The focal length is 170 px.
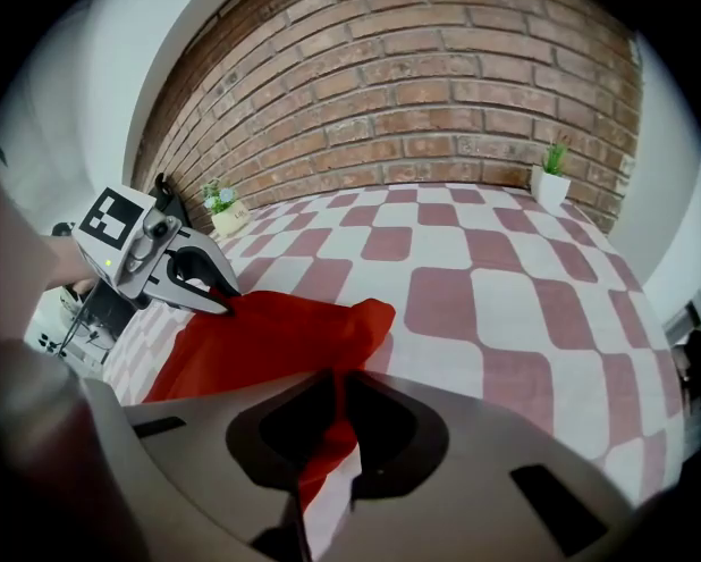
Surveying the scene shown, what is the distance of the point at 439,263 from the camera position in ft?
0.604

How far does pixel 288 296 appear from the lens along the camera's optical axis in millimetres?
171

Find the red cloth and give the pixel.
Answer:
(339, 443)

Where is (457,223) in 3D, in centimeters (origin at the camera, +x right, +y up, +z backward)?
(16.3, 8.9, -23.1)

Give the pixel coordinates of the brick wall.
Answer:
(416, 92)

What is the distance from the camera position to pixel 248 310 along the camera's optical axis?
17.6 cm

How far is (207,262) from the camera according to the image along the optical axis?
169 mm

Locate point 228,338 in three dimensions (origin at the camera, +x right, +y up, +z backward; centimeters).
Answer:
(-12.4, -5.8, -14.5)

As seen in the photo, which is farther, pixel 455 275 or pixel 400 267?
pixel 400 267

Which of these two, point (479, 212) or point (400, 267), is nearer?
point (400, 267)

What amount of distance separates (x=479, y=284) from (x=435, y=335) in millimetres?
77

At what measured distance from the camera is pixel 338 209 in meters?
0.362

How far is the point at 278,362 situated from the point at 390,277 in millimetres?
141

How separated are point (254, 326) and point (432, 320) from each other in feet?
0.553

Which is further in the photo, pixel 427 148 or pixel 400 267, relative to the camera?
pixel 427 148

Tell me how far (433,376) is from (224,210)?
0.612 meters

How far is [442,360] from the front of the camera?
4.53 inches

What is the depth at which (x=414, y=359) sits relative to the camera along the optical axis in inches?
4.80

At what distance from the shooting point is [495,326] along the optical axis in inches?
4.72
